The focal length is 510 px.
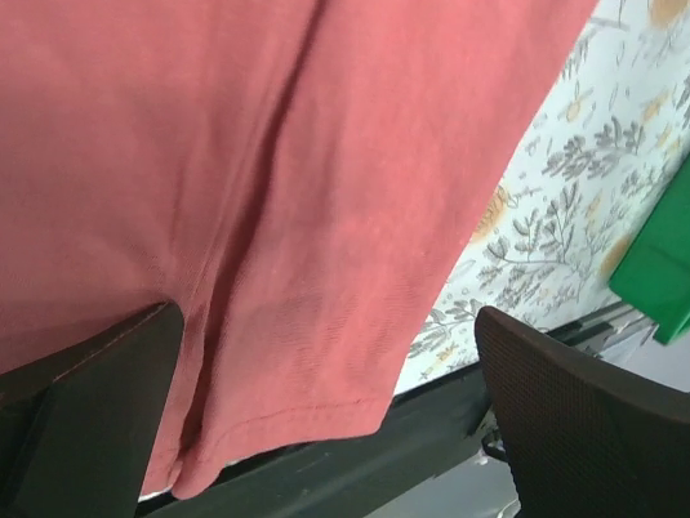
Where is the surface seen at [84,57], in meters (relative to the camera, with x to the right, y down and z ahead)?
(-0.053, -0.041, 0.099)

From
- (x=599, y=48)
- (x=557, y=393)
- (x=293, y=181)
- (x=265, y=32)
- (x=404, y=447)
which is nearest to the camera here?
(x=557, y=393)

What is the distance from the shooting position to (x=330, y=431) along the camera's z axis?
0.764 ft

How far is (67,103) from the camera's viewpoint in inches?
4.01

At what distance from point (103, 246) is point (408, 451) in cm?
28.6

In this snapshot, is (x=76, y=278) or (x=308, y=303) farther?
(x=308, y=303)

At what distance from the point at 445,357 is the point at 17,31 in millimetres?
265

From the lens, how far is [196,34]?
111mm

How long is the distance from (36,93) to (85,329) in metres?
0.06

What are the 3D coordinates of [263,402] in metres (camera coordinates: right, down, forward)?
(-0.031, 0.056, 0.195)

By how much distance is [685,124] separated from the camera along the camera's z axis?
33.8 cm

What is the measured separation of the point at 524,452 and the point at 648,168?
296 millimetres

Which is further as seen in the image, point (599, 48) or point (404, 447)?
point (404, 447)

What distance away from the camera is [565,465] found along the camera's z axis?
9.3 centimetres

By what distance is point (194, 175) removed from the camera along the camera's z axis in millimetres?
130

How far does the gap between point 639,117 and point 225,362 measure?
26.5cm

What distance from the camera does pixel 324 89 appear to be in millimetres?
140

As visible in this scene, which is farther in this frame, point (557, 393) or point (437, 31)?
point (437, 31)

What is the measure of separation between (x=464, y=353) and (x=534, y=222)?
0.09m

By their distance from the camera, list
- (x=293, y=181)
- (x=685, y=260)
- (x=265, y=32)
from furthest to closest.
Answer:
1. (x=685, y=260)
2. (x=293, y=181)
3. (x=265, y=32)

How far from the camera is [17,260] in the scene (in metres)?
0.11

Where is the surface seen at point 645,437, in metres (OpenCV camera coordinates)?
(0.041, 0.024, 0.070)

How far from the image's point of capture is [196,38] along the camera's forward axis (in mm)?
111
